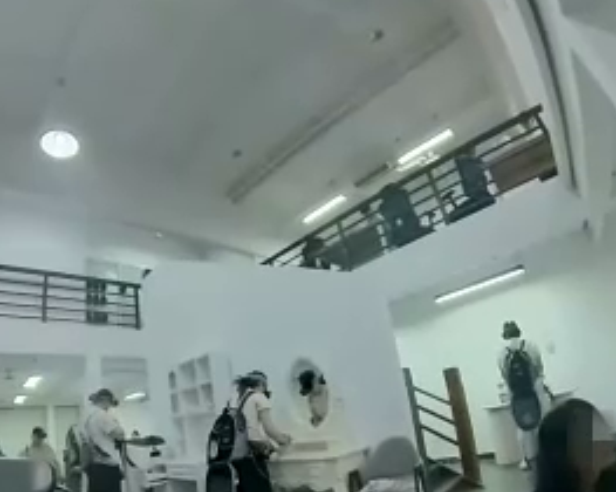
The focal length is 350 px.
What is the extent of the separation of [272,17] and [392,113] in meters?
2.84

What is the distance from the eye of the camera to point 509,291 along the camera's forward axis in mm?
4500

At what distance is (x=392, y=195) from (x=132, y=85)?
13.197ft

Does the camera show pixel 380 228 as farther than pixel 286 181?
No

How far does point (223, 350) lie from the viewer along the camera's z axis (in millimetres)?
3637

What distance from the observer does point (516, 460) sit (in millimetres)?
3489

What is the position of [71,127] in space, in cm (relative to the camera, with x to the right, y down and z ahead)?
(-365.1, -207.7, 502.7)

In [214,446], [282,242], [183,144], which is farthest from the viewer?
[282,242]

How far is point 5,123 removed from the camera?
14.675 ft

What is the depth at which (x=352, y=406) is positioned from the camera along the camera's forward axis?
8.534 feet

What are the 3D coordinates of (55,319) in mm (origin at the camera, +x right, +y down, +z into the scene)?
(-3701, 922, 4353)

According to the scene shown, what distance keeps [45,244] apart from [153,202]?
2.38 m

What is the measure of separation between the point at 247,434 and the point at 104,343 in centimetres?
363.4

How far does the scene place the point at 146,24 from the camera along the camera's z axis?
13.763 feet

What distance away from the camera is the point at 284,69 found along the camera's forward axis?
211.38 inches

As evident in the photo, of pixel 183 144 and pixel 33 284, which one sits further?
pixel 183 144

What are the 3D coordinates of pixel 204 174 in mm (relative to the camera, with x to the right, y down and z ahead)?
(-1962, -1436, 6859)

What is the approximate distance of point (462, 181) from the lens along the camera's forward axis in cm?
435.1

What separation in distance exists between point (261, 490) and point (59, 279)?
4749 mm

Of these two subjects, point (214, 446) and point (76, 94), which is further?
point (76, 94)

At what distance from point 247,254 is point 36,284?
528.0 cm

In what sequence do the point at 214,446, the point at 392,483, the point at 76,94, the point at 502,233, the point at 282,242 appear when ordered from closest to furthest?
the point at 392,483, the point at 214,446, the point at 502,233, the point at 76,94, the point at 282,242

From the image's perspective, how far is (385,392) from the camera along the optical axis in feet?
8.26
